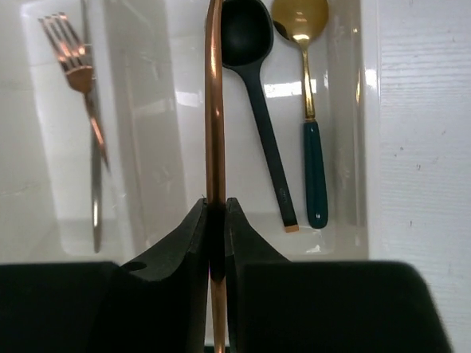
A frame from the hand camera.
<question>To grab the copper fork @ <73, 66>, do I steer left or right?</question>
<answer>left</answer>
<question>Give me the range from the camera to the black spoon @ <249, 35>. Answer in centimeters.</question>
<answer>21.5</answer>
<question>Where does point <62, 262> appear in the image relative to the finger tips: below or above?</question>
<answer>below</answer>
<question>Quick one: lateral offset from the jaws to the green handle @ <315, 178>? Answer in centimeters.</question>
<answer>6.9 to the right</answer>
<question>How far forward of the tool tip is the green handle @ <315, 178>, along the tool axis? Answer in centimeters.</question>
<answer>6.2</answer>
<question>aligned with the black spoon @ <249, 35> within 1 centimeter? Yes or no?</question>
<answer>no</answer>
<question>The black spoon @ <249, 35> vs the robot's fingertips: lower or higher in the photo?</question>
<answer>higher</answer>
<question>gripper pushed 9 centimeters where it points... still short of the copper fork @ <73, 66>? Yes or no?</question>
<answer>yes</answer>
